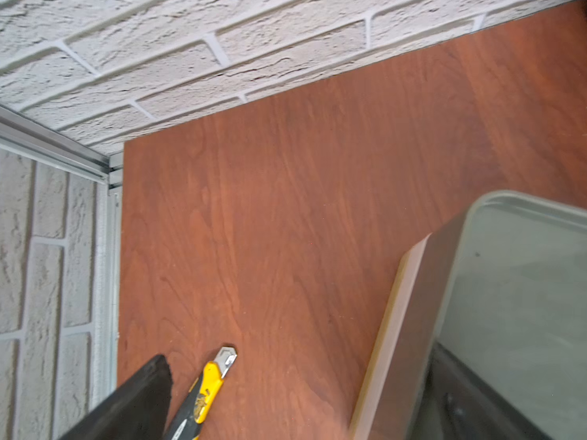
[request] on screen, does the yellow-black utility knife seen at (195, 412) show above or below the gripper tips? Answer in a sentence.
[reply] The yellow-black utility knife seen at (195, 412) appears below the gripper tips in the shot.
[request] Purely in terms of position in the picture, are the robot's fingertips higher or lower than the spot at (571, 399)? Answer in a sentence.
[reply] The robot's fingertips are higher in the picture.
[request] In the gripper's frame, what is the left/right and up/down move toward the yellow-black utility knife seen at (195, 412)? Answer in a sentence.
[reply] Aligning the claw with the yellow-black utility knife seen at (195, 412) in the tool frame takes 12.3 cm left and 24.8 cm down.
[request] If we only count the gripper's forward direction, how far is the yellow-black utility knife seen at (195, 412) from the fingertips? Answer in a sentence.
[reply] Along where the gripper points, the separation between its tips and the yellow-black utility knife seen at (195, 412) is 11.4 cm.
